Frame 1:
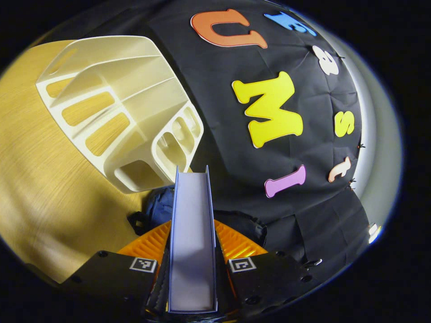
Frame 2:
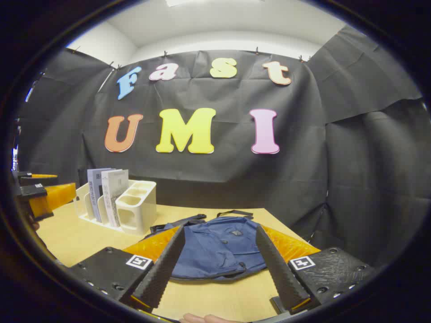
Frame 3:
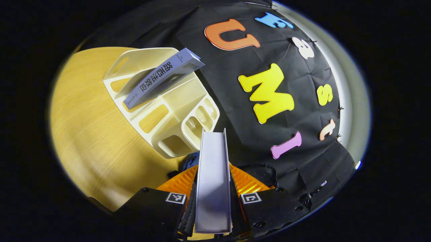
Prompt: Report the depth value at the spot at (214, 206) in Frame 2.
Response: about 82.2 cm

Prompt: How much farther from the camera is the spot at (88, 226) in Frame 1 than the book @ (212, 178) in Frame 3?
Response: 4.0 cm

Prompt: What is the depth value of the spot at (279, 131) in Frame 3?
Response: about 64.0 cm

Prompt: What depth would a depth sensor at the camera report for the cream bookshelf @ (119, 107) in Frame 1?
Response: about 29.8 cm

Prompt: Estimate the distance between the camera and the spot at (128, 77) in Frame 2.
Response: about 89.4 cm

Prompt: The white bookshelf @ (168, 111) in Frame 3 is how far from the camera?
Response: about 40.9 cm

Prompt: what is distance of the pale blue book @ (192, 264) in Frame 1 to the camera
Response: about 7.8 cm

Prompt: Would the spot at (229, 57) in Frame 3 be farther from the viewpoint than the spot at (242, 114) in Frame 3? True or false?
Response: false

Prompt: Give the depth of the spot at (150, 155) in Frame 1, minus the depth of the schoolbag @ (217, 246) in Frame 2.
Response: -14.4 cm

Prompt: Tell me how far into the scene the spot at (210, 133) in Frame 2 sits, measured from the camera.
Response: about 82.1 cm

